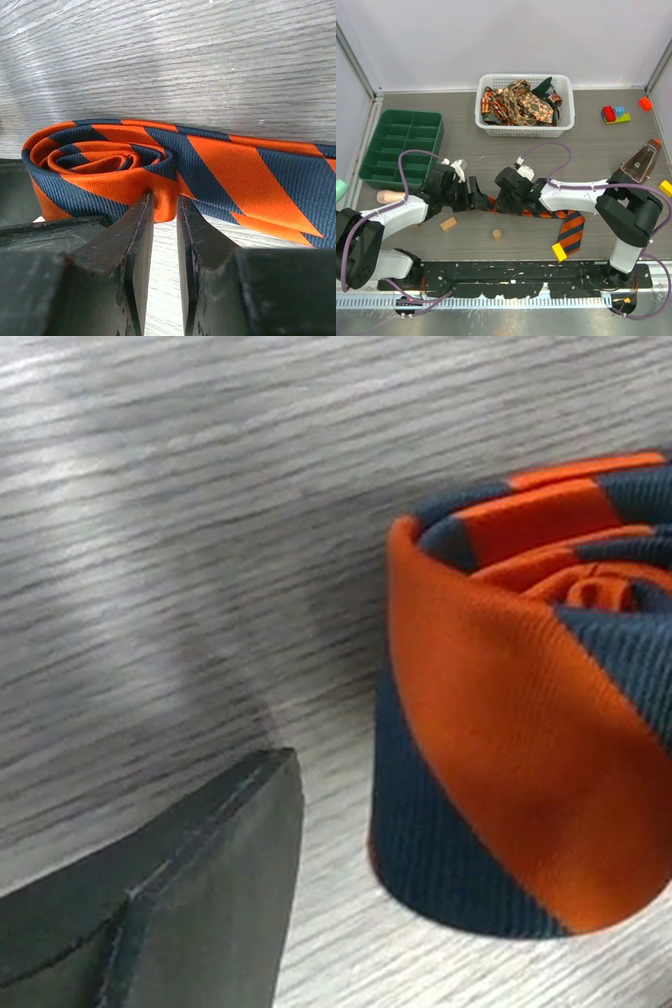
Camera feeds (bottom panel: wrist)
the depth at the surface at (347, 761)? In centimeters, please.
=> The surface at (347, 761) sits about 16.1 cm away.
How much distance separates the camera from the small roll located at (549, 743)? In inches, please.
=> Its depth is about 4.6 in.
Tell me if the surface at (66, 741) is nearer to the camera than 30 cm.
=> yes
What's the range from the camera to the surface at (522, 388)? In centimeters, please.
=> About 15.5 cm.
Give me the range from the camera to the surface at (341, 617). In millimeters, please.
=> 153 mm from the camera.
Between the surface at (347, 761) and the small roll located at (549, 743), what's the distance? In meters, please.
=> approx 0.049 m
